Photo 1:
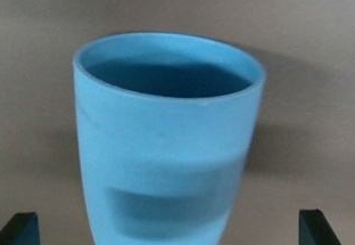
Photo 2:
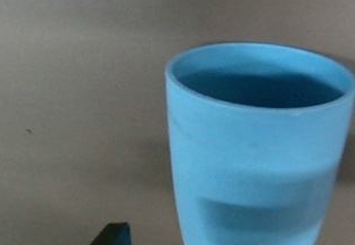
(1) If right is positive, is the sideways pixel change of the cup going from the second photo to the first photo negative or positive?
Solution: negative
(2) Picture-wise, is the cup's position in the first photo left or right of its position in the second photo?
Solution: left
